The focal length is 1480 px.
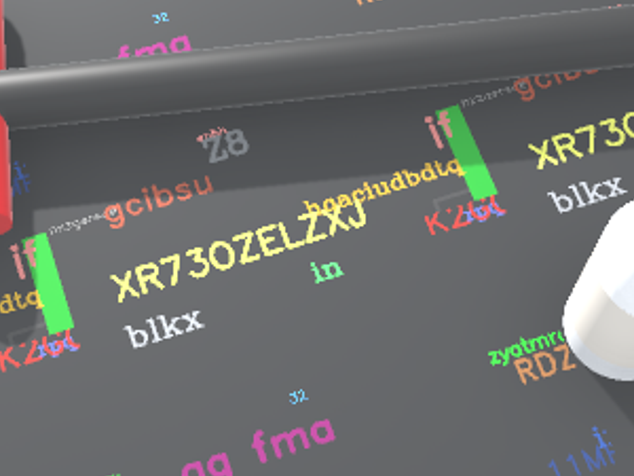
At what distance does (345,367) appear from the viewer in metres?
0.575

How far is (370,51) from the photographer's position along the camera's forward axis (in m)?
0.601

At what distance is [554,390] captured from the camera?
575 millimetres

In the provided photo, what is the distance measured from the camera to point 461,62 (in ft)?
1.983

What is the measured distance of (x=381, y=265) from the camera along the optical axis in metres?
0.592

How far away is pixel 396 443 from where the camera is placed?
564 millimetres

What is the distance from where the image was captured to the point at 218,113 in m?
0.617

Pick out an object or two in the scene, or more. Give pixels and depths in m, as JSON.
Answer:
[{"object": "hammer", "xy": [233, 77], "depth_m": 0.596}]

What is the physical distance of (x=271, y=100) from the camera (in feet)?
1.988
